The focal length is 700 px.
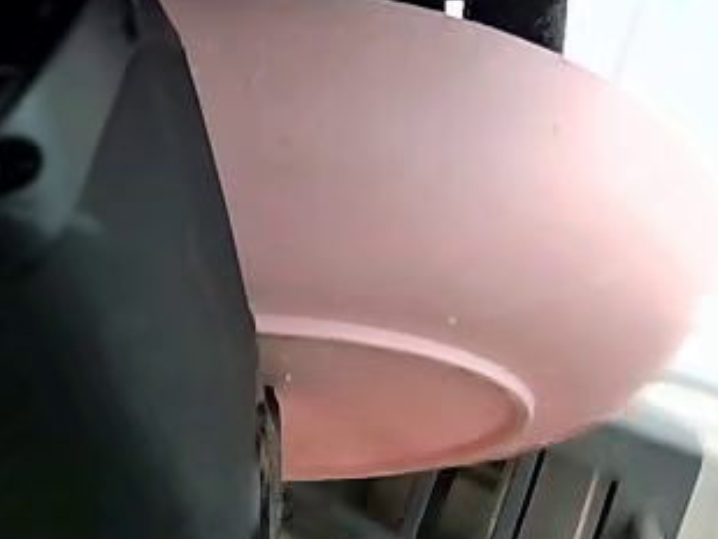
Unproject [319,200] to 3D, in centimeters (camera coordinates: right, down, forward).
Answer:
(-0.5, -0.8, 7.8)

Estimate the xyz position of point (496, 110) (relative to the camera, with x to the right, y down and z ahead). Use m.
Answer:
(0.016, -0.019, 0.081)

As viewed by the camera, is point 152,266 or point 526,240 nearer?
point 152,266

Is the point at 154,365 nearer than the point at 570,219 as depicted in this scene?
Yes

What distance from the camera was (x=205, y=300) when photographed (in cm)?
6.4

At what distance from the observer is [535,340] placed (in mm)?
96

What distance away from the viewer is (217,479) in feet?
0.226

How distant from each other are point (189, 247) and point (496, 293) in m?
0.042

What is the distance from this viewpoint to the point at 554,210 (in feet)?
0.288

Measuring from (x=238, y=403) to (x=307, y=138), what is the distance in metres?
0.029

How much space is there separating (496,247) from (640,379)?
0.040 m

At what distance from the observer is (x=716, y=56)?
354mm

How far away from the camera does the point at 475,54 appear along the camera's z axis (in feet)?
0.257

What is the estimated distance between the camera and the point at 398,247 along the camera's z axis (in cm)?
8.1

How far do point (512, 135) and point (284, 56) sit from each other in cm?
2.9

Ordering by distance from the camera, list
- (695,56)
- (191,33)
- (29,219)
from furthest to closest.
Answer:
1. (695,56)
2. (191,33)
3. (29,219)

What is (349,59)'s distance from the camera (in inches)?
2.98

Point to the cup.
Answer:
(493,231)
